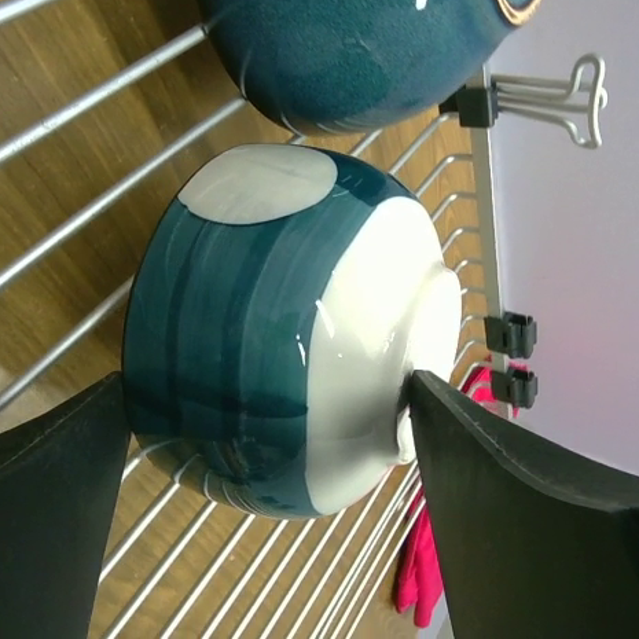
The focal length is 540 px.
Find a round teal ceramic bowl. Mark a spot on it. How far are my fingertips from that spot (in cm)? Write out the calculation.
Where the fingertips would meet: pixel (270, 383), depth: about 14.9 cm
Round teal ceramic bowl: pixel (293, 294), depth: about 12.1 cm
Forward = object depth - fingertip depth = 12.1 - 14.9 = -2.8 cm
Right of the fingertips: about 0.6 cm
Down from the fingertips: about -2.4 cm
Total distance = sqrt(forward^2 + right^2 + down^2) = sqrt((-2.8)^2 + 0.6^2 + (-2.4)^2) = 3.7 cm
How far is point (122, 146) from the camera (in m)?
0.189
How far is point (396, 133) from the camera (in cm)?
33.3
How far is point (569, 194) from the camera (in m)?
0.462
